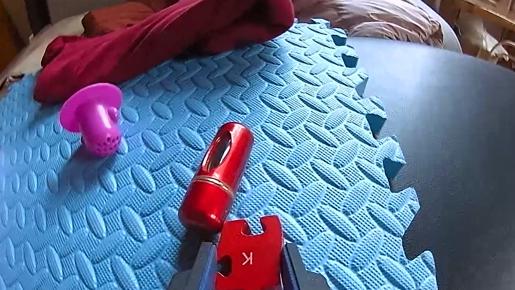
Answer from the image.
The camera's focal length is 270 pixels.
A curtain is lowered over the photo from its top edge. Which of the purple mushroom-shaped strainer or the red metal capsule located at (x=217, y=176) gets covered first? the purple mushroom-shaped strainer
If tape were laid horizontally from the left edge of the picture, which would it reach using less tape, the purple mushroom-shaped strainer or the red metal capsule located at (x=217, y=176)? the purple mushroom-shaped strainer
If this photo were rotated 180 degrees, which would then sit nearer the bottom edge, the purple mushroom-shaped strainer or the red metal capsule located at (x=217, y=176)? the purple mushroom-shaped strainer
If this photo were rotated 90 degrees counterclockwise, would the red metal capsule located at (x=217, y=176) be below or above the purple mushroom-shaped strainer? above
